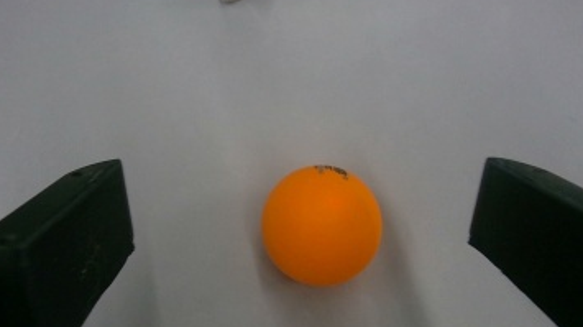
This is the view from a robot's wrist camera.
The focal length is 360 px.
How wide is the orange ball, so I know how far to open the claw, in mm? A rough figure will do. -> 38
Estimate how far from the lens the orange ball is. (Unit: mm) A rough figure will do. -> 106
